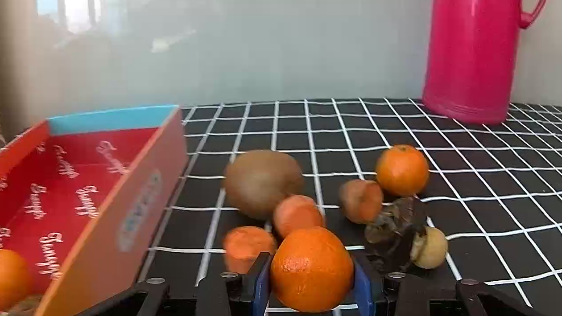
**Question:** To make the mandarin at pixel 311,269 as far from the camera as the tall pink thermos flask, which way would the mandarin at pixel 311,269 need to move, toward the camera or away from the camera?
**Answer:** away from the camera

**Question:** To shift the view from the small tan round fruit at pixel 431,252 toward the mandarin at pixel 311,269, should the camera pan right or left?
**Answer:** left

**Question:** Would a person facing the camera see the brown kiwi to the left of the small tan round fruit at pixel 431,252?
**Answer:** no

**Question:** To correct an aim that landed on the mandarin at pixel 311,269 when the tall pink thermos flask was the target, which way in the image should it move, right or left?
**Answer:** right

**Question:** If the tall pink thermos flask and the small tan round fruit at pixel 431,252 swapped places, would the tall pink thermos flask end up closer to the camera than it is now?
**Answer:** yes

